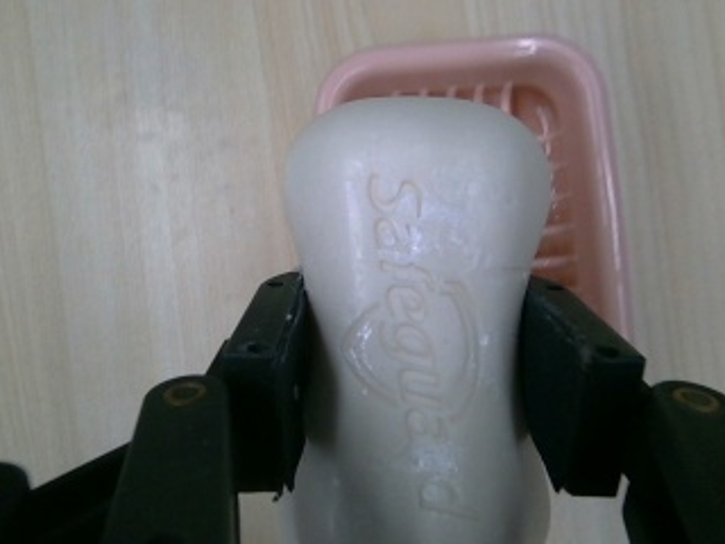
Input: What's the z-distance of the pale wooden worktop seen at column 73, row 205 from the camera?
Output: 6.8 inches
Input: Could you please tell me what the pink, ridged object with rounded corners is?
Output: It is a soap dish.
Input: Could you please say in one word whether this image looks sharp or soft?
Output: Soft
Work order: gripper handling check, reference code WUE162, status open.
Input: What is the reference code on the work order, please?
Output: The code is WUE162.
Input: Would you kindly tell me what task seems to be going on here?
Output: A gripper seems to be picking up a bar of soap from a soap dish or placing it there.
